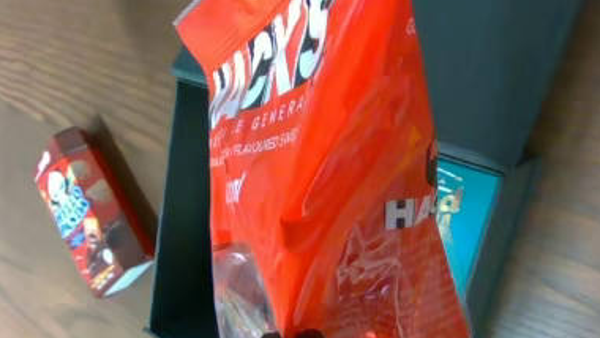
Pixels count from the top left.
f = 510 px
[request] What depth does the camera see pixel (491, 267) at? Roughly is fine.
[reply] Around 11 in.
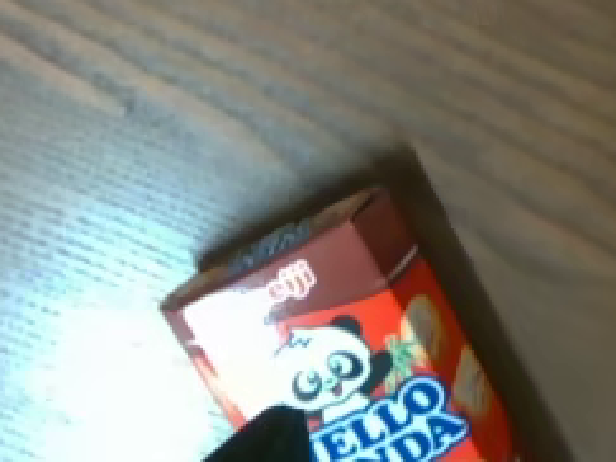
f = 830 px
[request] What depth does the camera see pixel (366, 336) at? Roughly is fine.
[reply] Around 10 in.
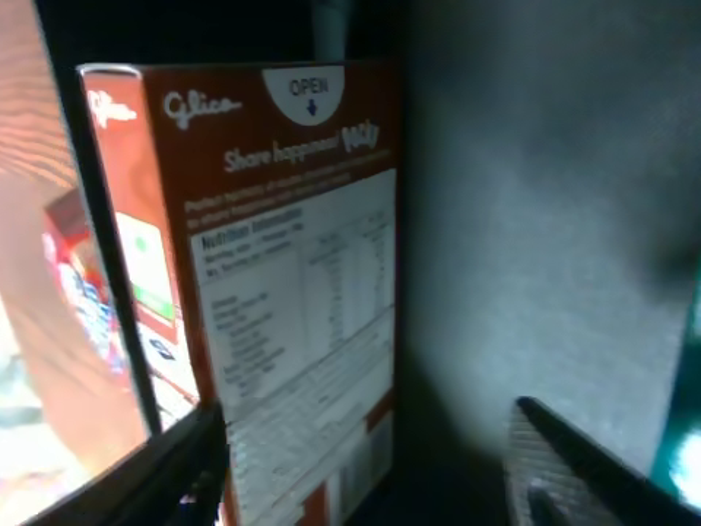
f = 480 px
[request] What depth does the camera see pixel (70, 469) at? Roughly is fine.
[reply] Around 45 in.
